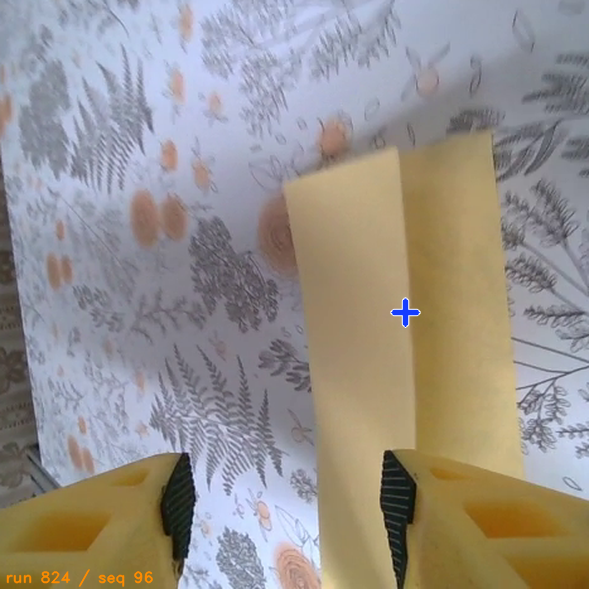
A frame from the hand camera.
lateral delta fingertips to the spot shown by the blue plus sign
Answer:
Right: 2 inches.
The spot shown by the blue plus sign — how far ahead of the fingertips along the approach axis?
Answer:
~4 inches.
